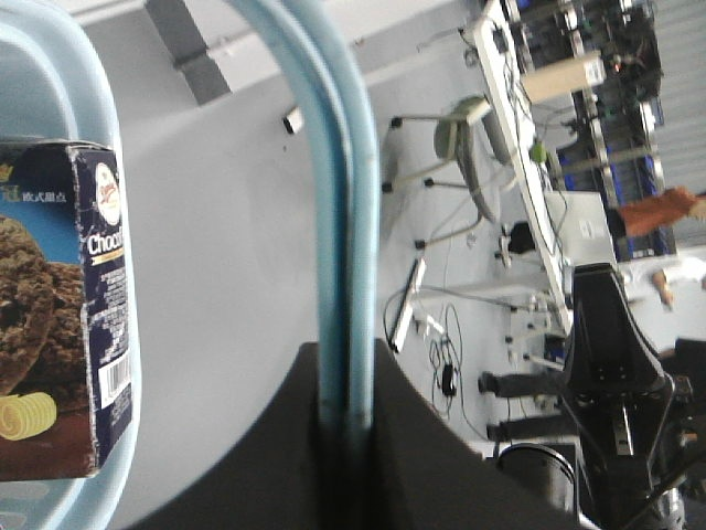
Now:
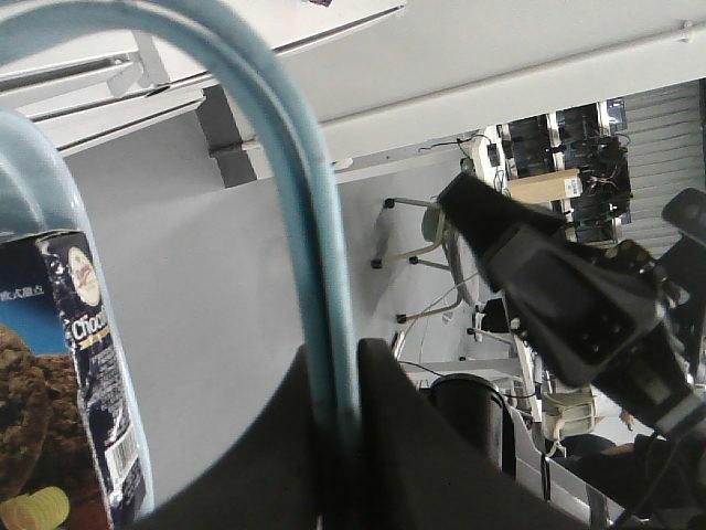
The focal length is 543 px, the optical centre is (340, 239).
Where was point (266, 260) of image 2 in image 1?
[257, 185]
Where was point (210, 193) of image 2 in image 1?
[181, 113]
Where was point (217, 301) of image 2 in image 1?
[205, 231]
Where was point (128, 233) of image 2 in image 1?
hidden
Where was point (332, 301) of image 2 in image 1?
moved
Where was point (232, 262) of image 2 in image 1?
[217, 188]
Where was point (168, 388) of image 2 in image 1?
[157, 325]
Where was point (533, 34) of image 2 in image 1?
out of view
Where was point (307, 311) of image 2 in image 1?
moved
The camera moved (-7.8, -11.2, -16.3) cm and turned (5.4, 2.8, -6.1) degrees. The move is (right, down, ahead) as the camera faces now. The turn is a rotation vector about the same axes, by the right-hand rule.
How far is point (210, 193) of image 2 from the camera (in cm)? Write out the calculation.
Same point in image 1: (181, 113)
Lens distortion: small
With the camera's turn undone = (181, 113) rotated by (-5.4, -2.8, 6.1) degrees = (167, 147)
Parallax in y = 147 - 193 = -46 px
Pixels from centre = 147 - 239 = -92 px
Depth = (focal length * move down - pixels from centre * move ahead) / parallax = (543 * (-11.2) - (-92) * (-16.3)) / (-46) = (-6081.6 - 1499.6) / (-46) = -7581.2 / (-46) = 164.8 cm
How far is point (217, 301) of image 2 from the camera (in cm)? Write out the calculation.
Same point in image 1: (205, 231)
Lens distortion: small
With the camera's turn undone = (205, 231) rotated by (-5.4, -2.8, 6.1) degrees = (175, 266)
Parallax in x = 175 - 217 = -42 px
Pixels from centre = 175 - 340 = -165 px
Depth = (focal length * move right - pixels from centre * move ahead) / parallax = (543 * (-7.8) - (-165) * (-16.3)) / (-42) = (-4235.4 - 2689.5) / (-42) = -6924.9 / (-42) = 164.9 cm
